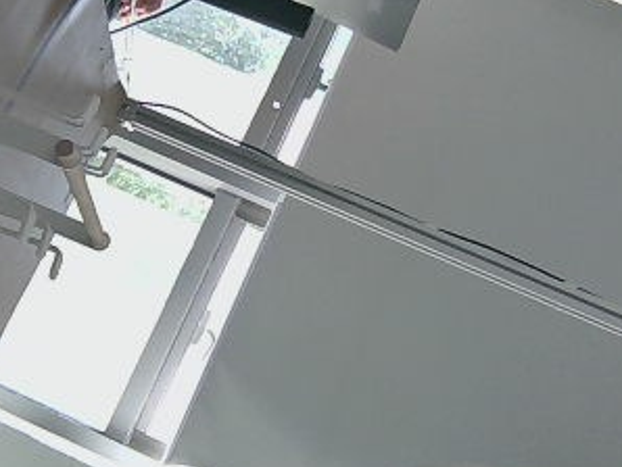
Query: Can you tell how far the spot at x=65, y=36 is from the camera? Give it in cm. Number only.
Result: 106.6
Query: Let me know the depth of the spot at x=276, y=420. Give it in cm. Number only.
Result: 253.0
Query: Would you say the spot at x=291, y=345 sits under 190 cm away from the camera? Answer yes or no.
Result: No
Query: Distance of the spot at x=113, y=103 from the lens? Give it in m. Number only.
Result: 1.361
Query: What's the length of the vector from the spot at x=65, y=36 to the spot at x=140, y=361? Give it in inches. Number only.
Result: 68.4
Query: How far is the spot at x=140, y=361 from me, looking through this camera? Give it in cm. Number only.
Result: 269.2
